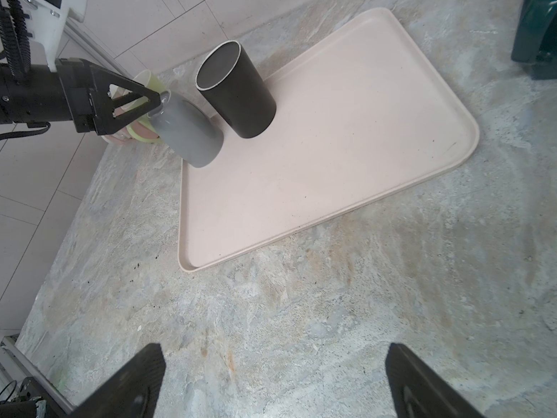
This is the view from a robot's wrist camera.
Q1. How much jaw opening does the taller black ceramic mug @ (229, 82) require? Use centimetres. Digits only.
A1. 7.5

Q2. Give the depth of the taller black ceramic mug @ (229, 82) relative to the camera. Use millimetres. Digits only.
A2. 310

